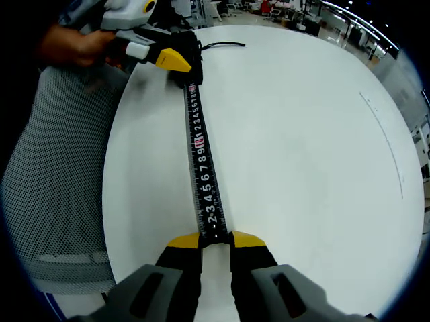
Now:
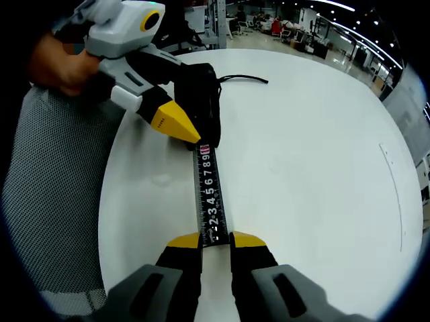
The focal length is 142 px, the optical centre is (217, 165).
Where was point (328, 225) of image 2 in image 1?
[308, 136]
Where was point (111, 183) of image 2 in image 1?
[119, 124]
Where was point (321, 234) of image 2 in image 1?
[302, 142]
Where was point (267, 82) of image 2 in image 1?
[246, 45]
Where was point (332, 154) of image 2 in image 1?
[305, 89]
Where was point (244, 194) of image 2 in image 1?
[227, 109]
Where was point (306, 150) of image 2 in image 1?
[278, 84]
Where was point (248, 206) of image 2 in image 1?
[230, 116]
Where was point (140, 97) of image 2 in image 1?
[148, 47]
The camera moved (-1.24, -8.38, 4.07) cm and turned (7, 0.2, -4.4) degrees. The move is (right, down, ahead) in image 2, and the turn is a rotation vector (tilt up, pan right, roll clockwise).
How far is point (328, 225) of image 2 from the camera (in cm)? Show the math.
Same point in image 1: (308, 136)
Lens distortion: too large to triangulate
Depth ≈ 12.2 cm
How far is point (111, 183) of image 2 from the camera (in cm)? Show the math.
Same point in image 1: (119, 124)
Lens distortion: too large to triangulate
Depth ≈ 16.0 cm
